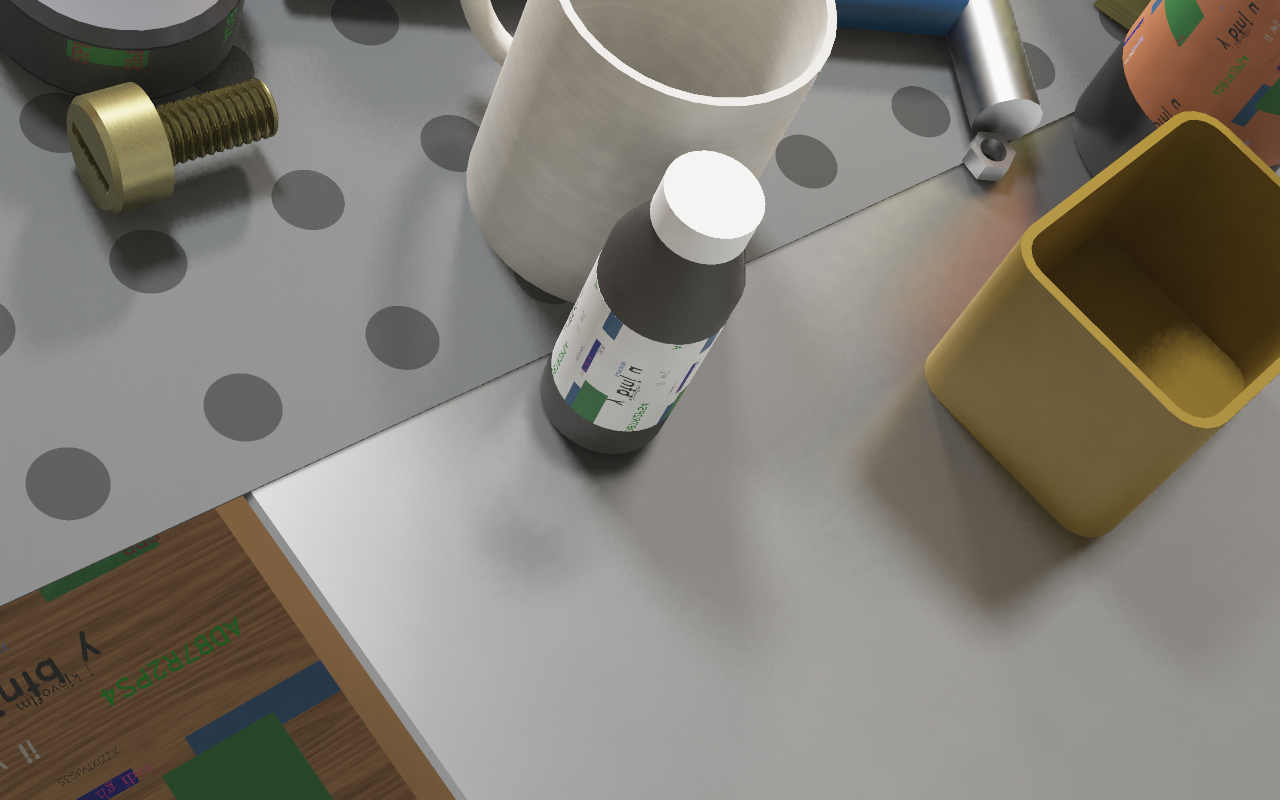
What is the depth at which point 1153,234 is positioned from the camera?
758mm

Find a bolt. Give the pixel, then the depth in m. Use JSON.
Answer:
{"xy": [153, 140], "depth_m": 0.633}

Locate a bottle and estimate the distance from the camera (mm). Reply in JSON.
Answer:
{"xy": [653, 305], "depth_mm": 598}

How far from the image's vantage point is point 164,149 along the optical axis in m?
0.635

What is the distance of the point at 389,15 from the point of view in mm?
730

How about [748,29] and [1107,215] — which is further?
[1107,215]

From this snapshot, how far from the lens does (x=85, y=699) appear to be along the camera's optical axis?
121.2cm

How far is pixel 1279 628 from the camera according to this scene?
27.96 inches

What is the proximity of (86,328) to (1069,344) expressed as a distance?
1.001 ft

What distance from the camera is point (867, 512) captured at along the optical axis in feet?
2.246

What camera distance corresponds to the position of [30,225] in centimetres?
64.6

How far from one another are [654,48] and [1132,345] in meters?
0.203

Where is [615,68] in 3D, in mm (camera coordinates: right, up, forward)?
(-7, 95, 600)

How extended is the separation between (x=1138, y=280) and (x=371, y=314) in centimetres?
28.9

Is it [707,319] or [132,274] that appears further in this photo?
[132,274]

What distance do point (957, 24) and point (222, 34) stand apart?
0.279 metres

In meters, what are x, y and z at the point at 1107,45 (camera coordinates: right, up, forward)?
(0.186, 0.141, 0.831)

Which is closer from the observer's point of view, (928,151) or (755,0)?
(755,0)

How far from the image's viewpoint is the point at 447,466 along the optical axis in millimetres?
647
